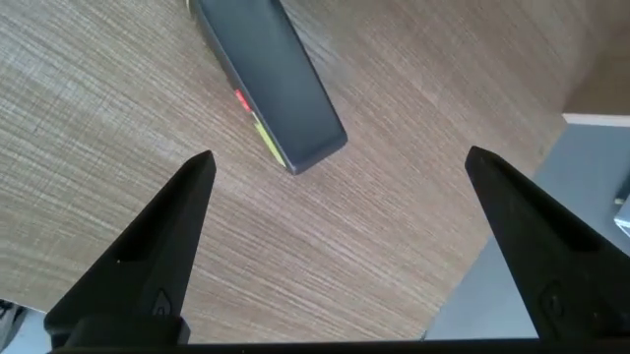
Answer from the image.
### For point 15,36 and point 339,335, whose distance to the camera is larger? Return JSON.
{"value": "point 339,335"}

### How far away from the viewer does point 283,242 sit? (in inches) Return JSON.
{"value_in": 8.9}

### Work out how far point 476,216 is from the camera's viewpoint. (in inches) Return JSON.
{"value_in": 10.7}

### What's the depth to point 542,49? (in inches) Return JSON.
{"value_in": 9.9}

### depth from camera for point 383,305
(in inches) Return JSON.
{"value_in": 10.4}

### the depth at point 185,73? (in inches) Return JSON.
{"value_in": 7.2}

